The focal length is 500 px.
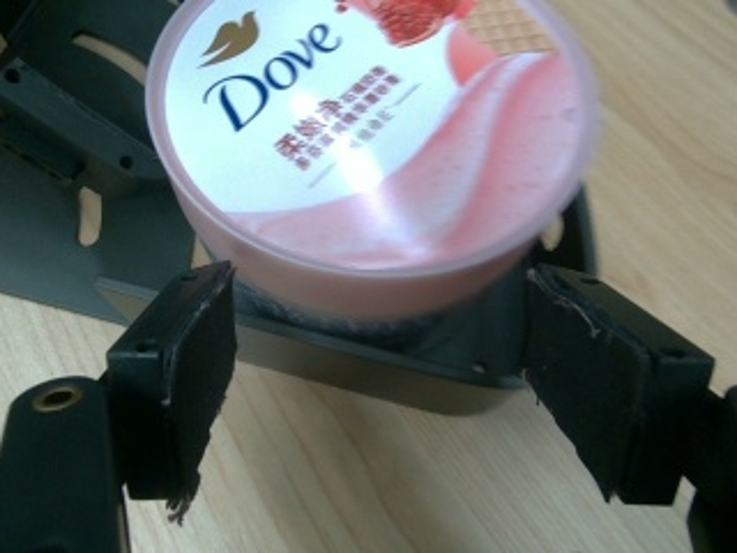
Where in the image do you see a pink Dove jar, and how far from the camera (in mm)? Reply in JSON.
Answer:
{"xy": [362, 139], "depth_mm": 86}

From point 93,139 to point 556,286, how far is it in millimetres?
127

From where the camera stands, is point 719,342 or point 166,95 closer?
point 166,95

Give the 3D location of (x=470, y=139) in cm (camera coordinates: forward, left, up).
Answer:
(9.1, -1.8, 2.4)

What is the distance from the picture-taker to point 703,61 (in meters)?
0.224

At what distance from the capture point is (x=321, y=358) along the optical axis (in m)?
0.125

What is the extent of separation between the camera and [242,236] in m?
0.076

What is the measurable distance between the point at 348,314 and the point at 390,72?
5.4 centimetres

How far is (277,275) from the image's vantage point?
81 mm

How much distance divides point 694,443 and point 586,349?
1.8cm

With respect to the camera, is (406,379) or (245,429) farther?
(245,429)

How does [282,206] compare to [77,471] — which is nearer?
[77,471]

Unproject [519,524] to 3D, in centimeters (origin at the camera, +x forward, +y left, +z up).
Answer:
(14.4, -4.2, -7.0)

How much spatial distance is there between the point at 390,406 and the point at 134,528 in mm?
80

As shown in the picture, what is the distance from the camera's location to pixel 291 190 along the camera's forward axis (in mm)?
81

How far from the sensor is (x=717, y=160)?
0.665 feet

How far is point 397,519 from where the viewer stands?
14.1cm

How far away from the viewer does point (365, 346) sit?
0.385 feet
